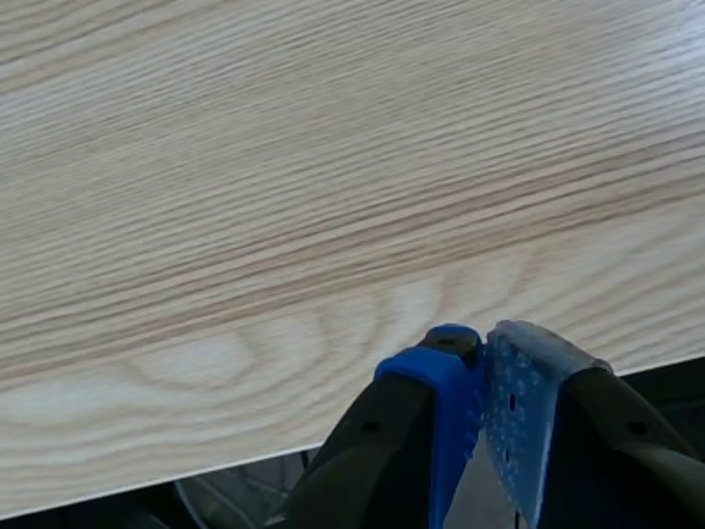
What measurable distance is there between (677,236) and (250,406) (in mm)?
115

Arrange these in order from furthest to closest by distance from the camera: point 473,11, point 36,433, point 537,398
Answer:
point 36,433
point 473,11
point 537,398

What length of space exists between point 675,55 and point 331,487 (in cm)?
14.0

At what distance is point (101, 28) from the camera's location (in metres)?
0.213

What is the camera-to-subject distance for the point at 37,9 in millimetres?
221

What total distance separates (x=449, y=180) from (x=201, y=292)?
0.073 meters

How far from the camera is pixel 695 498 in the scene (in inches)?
2.59

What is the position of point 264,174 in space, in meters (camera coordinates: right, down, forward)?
(-0.023, -0.024, 0.190)

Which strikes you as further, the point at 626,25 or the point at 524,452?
the point at 626,25

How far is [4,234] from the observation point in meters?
0.213

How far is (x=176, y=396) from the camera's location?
189mm

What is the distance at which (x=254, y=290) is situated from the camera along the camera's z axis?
0.613 ft

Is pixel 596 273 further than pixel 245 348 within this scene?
No

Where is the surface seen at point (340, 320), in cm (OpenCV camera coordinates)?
(-0.3, 1.5, 17.8)

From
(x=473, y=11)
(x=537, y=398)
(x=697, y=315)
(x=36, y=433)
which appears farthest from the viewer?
(x=36, y=433)

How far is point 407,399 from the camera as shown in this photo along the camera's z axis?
0.305 ft

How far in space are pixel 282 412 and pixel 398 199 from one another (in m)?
0.062

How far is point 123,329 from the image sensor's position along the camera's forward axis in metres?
0.197

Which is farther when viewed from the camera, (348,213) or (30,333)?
(30,333)

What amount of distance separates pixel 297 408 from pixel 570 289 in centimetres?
7.5

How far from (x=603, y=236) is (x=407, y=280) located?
0.161 ft

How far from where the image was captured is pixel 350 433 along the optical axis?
0.284 feet

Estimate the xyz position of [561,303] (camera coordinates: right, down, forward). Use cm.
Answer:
(5.0, 0.9, 16.2)
